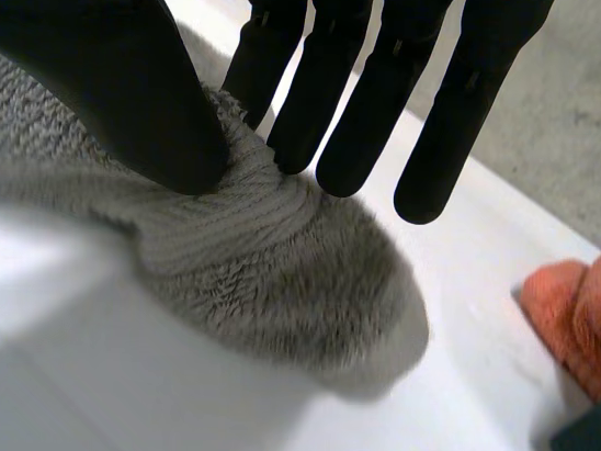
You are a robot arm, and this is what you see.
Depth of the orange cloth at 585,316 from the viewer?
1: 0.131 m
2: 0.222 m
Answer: 2
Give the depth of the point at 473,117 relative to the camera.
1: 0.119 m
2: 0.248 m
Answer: 1
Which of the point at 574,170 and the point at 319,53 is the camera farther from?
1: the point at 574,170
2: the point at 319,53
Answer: 1
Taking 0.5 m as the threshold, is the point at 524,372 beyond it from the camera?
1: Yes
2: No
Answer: 2
